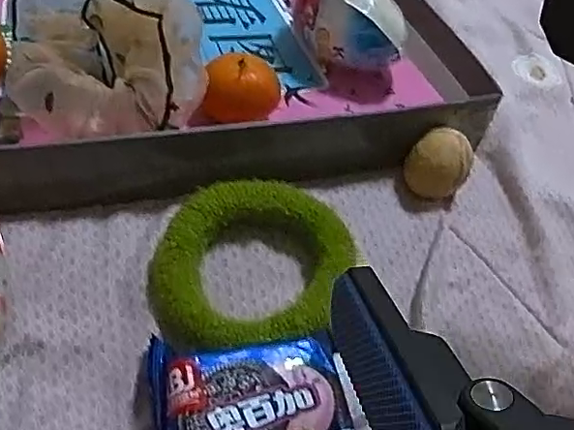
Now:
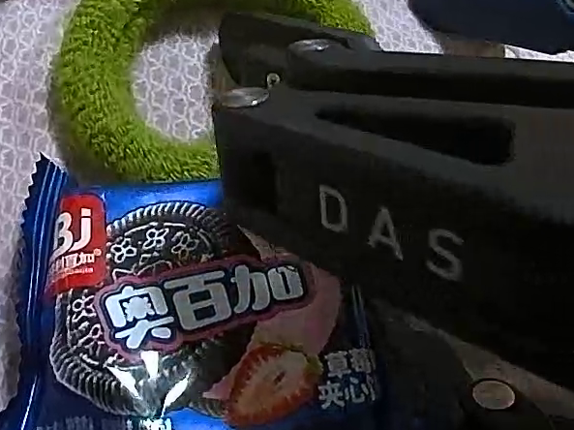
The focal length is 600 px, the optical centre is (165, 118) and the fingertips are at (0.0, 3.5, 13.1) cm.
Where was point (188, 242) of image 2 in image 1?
[248, 380]
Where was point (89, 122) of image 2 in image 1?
[179, 309]
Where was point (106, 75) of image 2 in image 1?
[189, 279]
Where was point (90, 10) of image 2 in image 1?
[175, 236]
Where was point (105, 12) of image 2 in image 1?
[185, 237]
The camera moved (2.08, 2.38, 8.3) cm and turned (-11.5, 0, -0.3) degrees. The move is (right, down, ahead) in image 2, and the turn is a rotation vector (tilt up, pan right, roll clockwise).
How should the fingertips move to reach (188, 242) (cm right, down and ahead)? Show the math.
In image 1: (248, 380)
Lens distortion: too large to triangulate
Estimated depth ≈ 10.0 cm
Right of the camera = (x − centre x) × depth ÷ focal length = (188 − 165) × 10.0 ÷ 600 = 0.4 cm
Down from the camera = (y − centre y) × depth ÷ focal length = (242 − 118) × 10.0 ÷ 600 = 2.1 cm
Offset = (right, down, depth) − fingertips = (0.4, 2.1, 10.0) − (0.0, 3.5, 13.1) = (0.4, -1.4, -3.1) cm
Would the fingertips close on that exact spot? no
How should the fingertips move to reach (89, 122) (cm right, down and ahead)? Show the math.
In image 1: (179, 309)
Lens distortion: small
Without the rotation = (179, 309) rotated by (11.5, 0, 0.3) degrees = (178, 183)
Disparity in x = 178 − 89 = 89 px
Pixels from centre = 178 − 165 = 13 px
Depth = (focal length × move right − pixels from centre × move ahead) ÷ disparity = (600 × 2.08 − 13 × 8.3) ÷ 89 = (1248 − 107.9) ÷ 89 = 1140.1 ÷ 89 = 12.8 cm
Right of the camera = (x − centre x) × depth ÷ focal length = (89 − 165) × 12.8 ÷ 600 = -1.6 cm
Down from the camera = (y − centre y) × depth ÷ focal length = (122 − 118) × 12.8 ÷ 600 = 0.1 cm
Offset = (right, down, depth) − fingertips = (-1.6, 0.1, 12.8) − (0.0, 3.5, 13.1) = (-1.6, -3.4, -0.3) cm
Would the fingertips close on that exact spot? no
